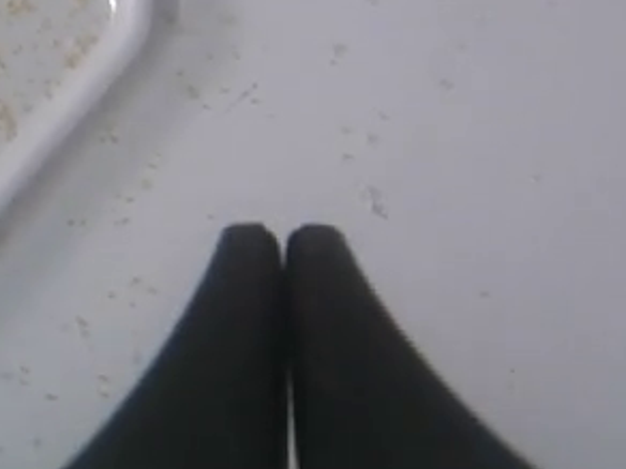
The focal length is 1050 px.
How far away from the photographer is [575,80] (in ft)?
1.26

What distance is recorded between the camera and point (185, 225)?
14.62 inches

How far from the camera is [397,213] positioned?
1.222 feet

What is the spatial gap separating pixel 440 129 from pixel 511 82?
0.03m

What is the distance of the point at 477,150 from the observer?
0.38m

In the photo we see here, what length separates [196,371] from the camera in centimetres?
9.5

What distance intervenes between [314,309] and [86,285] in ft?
0.89

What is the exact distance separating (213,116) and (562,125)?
0.410ft

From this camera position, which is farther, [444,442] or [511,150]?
[511,150]

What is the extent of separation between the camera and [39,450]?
0.35 m

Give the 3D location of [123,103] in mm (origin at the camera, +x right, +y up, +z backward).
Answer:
(-69, 47, -381)

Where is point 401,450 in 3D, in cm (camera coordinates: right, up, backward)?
(0.7, -1.6, -8.5)

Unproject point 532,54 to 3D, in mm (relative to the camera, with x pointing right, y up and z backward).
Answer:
(80, 66, -385)

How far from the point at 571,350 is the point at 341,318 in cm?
27.1

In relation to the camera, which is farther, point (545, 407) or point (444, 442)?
point (545, 407)

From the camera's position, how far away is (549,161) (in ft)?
1.24

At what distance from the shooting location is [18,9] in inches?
15.32

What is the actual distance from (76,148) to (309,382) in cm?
29.5

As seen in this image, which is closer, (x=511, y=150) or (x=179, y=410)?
(x=179, y=410)

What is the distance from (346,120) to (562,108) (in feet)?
0.25

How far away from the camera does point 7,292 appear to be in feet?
1.20
